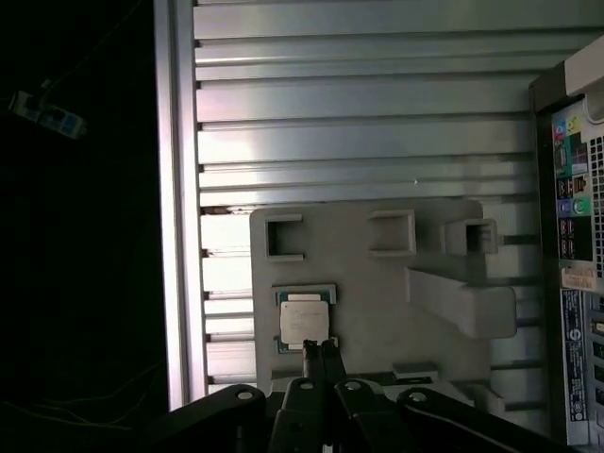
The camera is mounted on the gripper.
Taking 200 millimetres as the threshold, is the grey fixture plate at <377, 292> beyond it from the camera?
Yes.
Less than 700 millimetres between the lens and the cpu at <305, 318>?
Yes.
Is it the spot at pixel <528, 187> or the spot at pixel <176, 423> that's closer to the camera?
spot at pixel <176, 423>
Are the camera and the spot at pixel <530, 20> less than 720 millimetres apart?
Yes.
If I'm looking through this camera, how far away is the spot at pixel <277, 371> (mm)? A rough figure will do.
341
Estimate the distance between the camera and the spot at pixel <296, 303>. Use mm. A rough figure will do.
329
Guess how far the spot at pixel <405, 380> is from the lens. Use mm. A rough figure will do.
321
